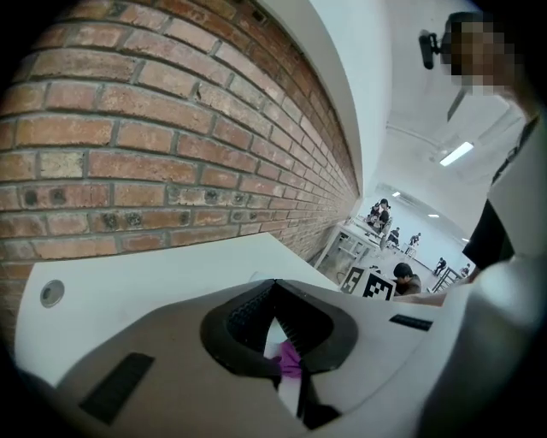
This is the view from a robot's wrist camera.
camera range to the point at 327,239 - 233 cm
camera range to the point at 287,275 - 42 cm
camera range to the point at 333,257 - 249 cm
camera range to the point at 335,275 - 199 cm
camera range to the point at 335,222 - 211 cm
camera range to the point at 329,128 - 60 cm
